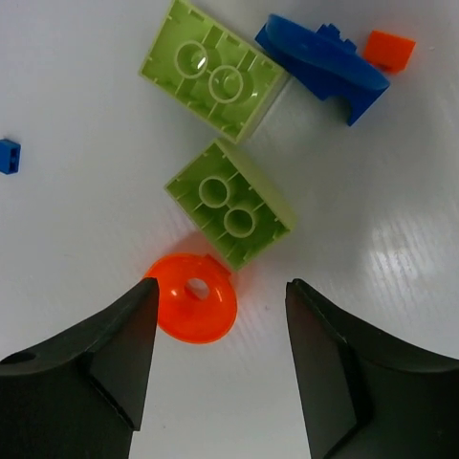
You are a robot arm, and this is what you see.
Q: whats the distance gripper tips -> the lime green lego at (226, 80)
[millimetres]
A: 79 millimetres
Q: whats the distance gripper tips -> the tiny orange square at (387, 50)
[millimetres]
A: 106 millimetres
